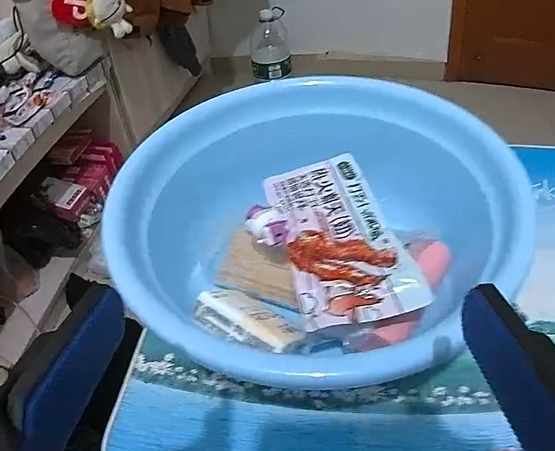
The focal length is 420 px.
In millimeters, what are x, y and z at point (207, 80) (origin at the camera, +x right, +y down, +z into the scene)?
(-302, -611, 1709)

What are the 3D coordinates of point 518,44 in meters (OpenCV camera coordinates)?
(0.963, -0.694, 1.371)

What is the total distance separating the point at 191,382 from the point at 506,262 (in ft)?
0.656

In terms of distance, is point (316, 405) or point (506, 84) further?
point (506, 84)

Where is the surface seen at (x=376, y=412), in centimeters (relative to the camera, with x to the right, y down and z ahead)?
(5.7, 11.4, 23.3)

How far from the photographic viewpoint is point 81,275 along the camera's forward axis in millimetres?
1023

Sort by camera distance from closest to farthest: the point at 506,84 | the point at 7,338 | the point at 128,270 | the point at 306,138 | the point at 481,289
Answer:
the point at 481,289 < the point at 128,270 < the point at 306,138 < the point at 7,338 < the point at 506,84

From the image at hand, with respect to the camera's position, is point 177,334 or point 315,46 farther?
point 315,46

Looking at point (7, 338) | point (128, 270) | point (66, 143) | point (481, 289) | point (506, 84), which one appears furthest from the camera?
point (506, 84)

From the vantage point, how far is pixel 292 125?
34.1 cm

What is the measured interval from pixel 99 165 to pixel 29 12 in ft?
1.544

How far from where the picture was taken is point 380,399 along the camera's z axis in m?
0.239

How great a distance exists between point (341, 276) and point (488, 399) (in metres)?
0.125

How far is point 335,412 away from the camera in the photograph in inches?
9.30

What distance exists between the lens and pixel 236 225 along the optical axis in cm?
34.1

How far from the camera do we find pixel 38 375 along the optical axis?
2.86 inches

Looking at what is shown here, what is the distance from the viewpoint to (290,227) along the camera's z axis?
287 mm

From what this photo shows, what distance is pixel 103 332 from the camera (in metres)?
0.100

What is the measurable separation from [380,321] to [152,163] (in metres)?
0.182

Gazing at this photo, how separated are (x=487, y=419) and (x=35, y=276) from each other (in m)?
1.044

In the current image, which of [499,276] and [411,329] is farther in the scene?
[411,329]

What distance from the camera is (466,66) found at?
4.933 ft

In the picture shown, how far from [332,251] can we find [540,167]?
27.1 cm
